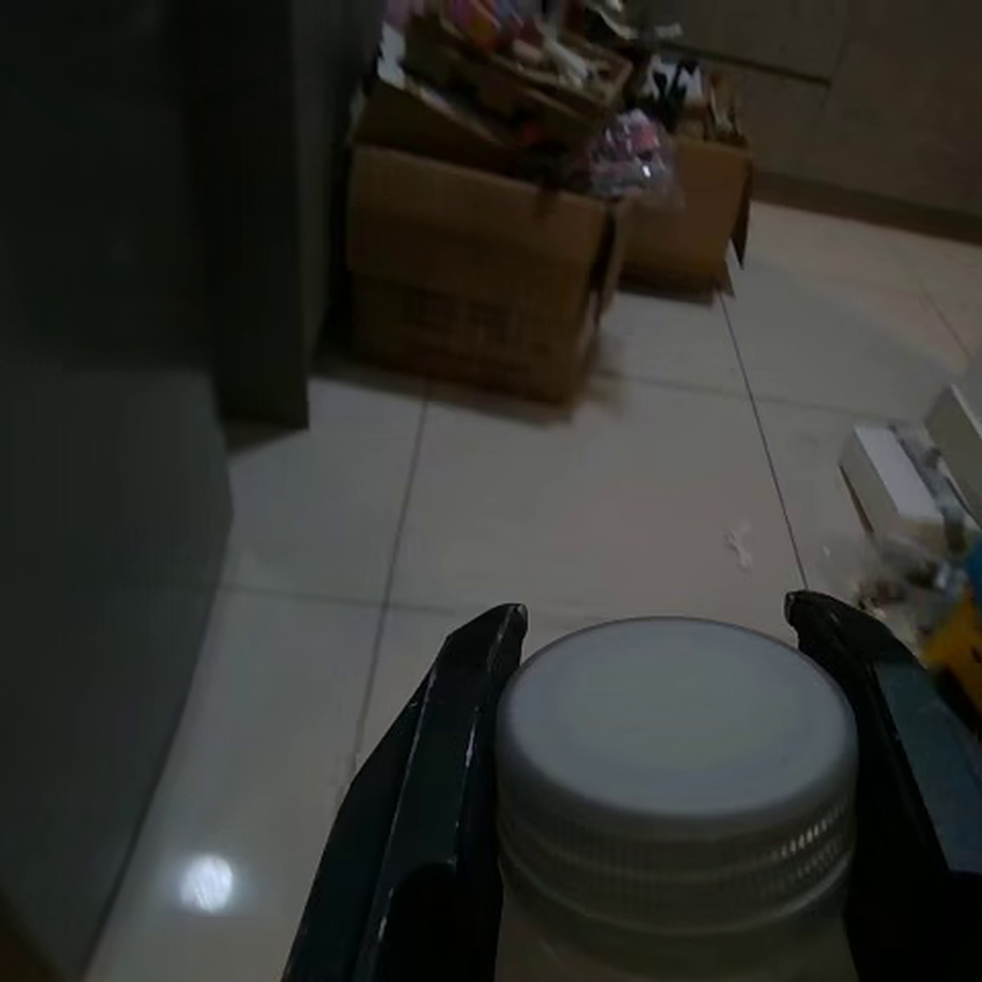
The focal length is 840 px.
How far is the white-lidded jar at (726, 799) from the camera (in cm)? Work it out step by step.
Physical span ~ 3.1 cm
Edges: (500, 799), (854, 799)
Span in the image = 854 - 500 = 354 px
Depth = focal length * physical span / span in the image = 840 * 3.1 / 354 = 7.4 cm
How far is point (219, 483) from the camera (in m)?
0.878
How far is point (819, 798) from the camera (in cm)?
7.0
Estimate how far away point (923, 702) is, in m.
0.081
